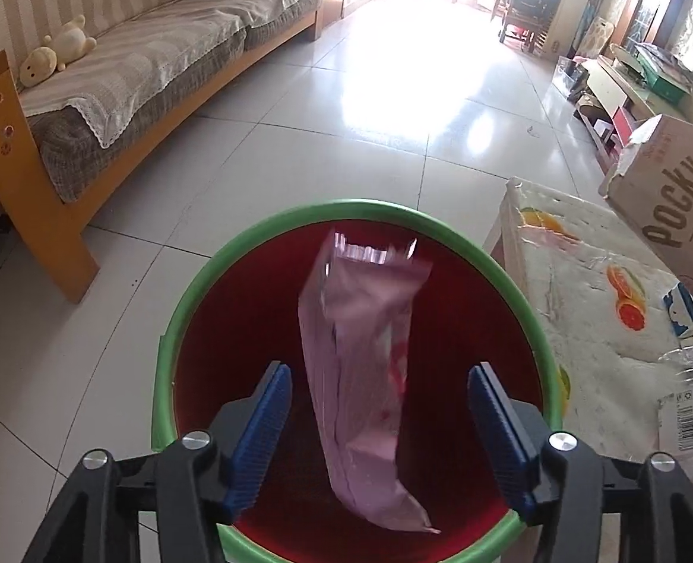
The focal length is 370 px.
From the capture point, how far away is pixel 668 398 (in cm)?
18.6

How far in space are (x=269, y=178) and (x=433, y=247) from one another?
0.828 m

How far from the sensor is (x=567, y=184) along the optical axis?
3.769ft

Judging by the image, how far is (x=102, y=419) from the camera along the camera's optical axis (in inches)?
22.09

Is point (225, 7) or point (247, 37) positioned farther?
point (247, 37)

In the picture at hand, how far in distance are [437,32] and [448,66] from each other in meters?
0.801

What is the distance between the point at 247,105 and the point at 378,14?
6.348ft

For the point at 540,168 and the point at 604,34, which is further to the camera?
the point at 604,34

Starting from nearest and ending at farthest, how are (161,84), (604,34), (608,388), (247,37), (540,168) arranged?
(608,388) < (161,84) < (247,37) < (540,168) < (604,34)

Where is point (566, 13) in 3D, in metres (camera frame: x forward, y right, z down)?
(1.886, 1.661, -2.127)

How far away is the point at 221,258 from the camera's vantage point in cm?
22.3

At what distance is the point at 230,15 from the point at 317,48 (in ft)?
2.932

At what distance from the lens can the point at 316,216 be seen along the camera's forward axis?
249mm

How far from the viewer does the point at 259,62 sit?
4.953 feet

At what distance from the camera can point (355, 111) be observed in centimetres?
125.9

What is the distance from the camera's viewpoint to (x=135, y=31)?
82.8 cm

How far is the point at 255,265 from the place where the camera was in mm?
243

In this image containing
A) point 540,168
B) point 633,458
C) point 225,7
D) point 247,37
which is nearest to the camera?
point 633,458

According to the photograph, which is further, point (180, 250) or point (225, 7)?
point (225, 7)

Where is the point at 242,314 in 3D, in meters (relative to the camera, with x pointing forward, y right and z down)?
(0.259, -0.076, 0.024)

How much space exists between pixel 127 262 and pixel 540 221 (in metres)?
0.859

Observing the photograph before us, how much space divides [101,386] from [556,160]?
1640 millimetres

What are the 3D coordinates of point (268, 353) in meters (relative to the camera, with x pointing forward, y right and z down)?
(0.315, -0.070, 0.063)
